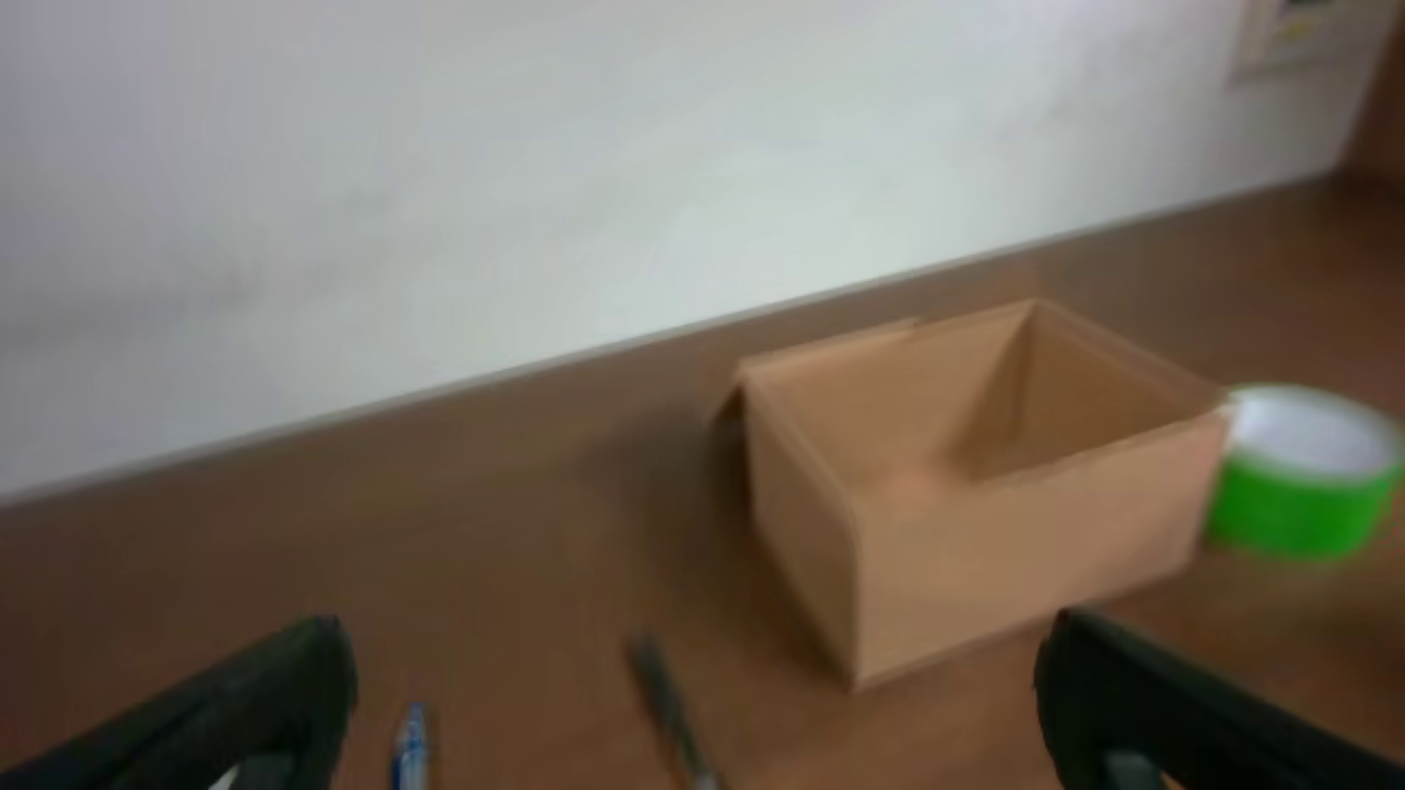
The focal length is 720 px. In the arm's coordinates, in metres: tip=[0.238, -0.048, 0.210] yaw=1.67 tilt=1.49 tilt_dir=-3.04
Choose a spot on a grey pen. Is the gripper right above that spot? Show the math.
Grey pen: at (661, 694)
Where the gripper would land: below the picture
Error right in the picture ≈ -0.043 m
Error up in the picture ≈ 0.157 m
Picture right, in the arm's axes = (cos(yaw), sin(yaw)) = (cos(1.67), sin(1.67)) = (-0.099, 0.995)
Picture up, in the arm's axes = (-sin(yaw), cos(yaw)) = (-0.995, -0.099)
Move = error right · picture right + error up · picture up = -0.043 · (-0.099, 0.995) + 0.157 · (-0.995, -0.099) = (-0.152, -0.058) m
New position = tip + move = (0.238, -0.048) + (-0.152, -0.058) = (0.086, -0.106) m
Length of the move = √((-0.152)² + (-0.058)²) = 0.163 m
Lined up (within 0.02 m)? 0.163 ≥ 0.02, so no
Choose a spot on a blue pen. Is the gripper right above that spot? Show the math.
Blue pen: at (411, 745)
Where the gripper would land: below the picture
Error right in the picture ≈ -0.159 m
Error up in the picture ≈ 0.136 m
Picture right, in the arm's axes = (cos(yaw), sin(yaw)) = (cos(1.67), sin(1.67)) = (-0.099, 0.995)
Picture up, in the arm's axes = (-sin(yaw), cos(yaw)) = (-0.995, -0.099)
Move = error right · picture right + error up · picture up = -0.159 · (-0.099, 0.995) + 0.136 · (-0.995, -0.099) = (-0.120, -0.172) m
New position = tip + move = (0.238, -0.048) + (-0.120, -0.172) = (0.118, -0.220) m
Length of the move = √((-0.120)² + (-0.172)²) = 0.210 m
Lined up (within 0.02 m)? 0.210 ≥ 0.02, so no
